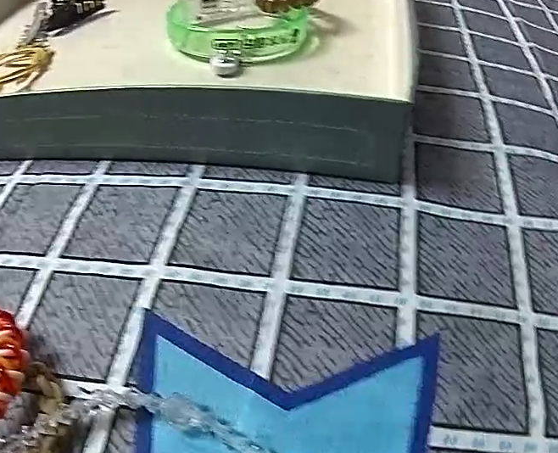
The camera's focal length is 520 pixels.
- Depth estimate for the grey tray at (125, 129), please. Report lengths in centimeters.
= 19.1
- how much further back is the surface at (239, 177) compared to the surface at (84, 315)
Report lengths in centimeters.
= 4.2
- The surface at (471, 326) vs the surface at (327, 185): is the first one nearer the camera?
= Yes.
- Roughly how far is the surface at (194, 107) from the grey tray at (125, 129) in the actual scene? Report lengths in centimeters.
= 3.1
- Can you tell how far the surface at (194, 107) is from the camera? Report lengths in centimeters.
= 17.9
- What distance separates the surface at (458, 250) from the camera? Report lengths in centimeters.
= 16.9
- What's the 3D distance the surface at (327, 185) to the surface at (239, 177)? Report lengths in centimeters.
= 3.2
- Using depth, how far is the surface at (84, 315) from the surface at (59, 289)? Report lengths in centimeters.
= 1.5
